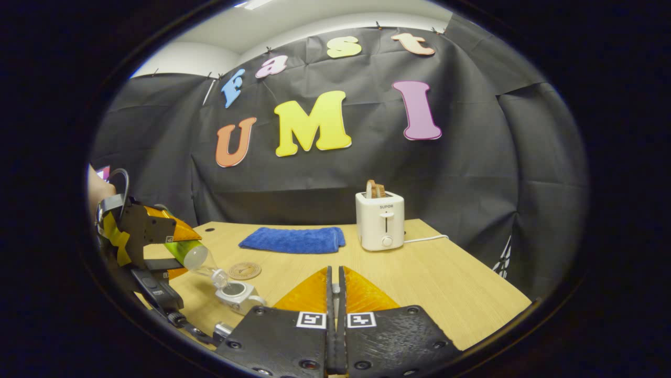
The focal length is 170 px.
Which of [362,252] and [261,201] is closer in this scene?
[362,252]

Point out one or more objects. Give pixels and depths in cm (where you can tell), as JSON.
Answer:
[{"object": "white toaster", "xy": [380, 220], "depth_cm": 41.4}, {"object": "blue towel", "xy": [293, 239], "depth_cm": 53.5}, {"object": "coaster", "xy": [245, 270], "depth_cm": 34.0}, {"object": "wooden table", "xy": [445, 294], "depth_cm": 20.6}, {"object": "lidless teapot", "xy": [236, 294], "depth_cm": 17.7}, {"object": "tilted bottle", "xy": [198, 257]}]

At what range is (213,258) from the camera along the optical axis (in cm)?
39.0

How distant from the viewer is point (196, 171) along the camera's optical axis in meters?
0.829

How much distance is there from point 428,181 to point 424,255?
0.330 metres

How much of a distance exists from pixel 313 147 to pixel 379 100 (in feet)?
1.190

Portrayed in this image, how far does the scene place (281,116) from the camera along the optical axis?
2.320ft

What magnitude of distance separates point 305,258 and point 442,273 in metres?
0.352

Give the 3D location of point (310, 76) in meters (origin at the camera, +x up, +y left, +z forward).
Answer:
(0.690, 0.139, 0.670)

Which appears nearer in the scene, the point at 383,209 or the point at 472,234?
the point at 383,209

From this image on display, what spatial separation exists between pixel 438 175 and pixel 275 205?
27.54 inches

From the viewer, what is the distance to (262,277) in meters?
0.323

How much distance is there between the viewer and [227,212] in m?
0.807

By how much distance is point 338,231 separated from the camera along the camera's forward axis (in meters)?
0.586

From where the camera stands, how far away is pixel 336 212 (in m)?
0.680

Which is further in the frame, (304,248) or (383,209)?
(304,248)

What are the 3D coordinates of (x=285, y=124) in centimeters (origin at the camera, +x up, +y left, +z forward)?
(36.3, 24.1, 70.5)

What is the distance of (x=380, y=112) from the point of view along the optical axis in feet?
1.909
